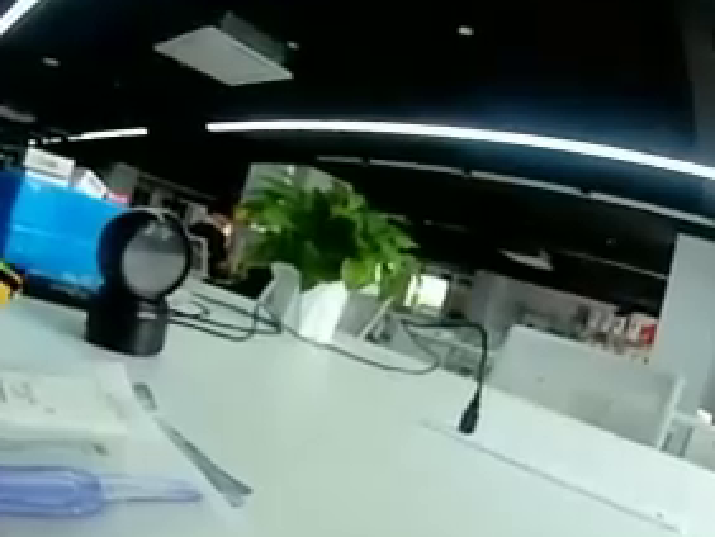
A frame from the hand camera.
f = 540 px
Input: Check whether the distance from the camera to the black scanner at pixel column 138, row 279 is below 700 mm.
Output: yes
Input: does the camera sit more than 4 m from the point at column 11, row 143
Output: yes
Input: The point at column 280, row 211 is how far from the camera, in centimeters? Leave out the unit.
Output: 98.5
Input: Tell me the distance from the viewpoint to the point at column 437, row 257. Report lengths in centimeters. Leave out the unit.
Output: 543.4
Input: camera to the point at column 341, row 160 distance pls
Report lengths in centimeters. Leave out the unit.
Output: 557.2
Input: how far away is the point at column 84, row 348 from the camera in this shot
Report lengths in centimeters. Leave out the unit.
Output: 42.6
